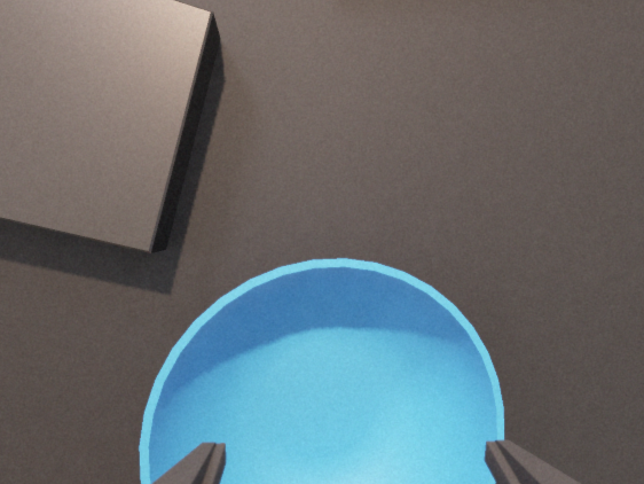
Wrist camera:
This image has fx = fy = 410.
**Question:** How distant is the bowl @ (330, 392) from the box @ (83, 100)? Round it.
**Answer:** That's roughly 16 cm.

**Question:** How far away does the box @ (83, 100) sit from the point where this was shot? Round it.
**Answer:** 16 cm or so.

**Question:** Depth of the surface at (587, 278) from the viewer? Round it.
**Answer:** Roughly 21 cm from the viewpoint.

